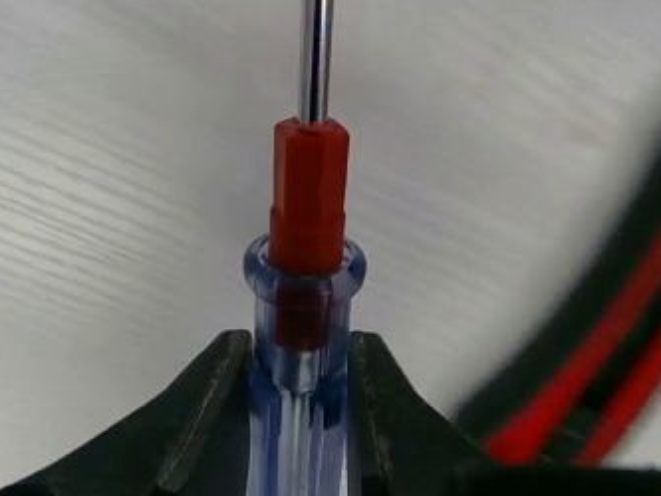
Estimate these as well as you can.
- Distance from pixel <338, 46> to pixel <247, 469>, in centimeters? Tell me briefly.
- 9.7 cm
- does pixel <544, 135> sit further than 10 cm away from the lens
Yes or no?
- Yes.
- Let me know whether pixel <247, 469> is farther from the camera than 5 cm. Yes or no?
- Yes.
- pixel <338, 46> further than 7.8 cm from cam
Yes or no?
- Yes.
- i need the depth for pixel <648, 145>
(in centimeters) Tell me briefly.
- Somewhere near 19.6 cm.
- Depth to pixel <139, 356>, please. (in centimeters) Tell me briefly.
- Looks like 20.0 cm.
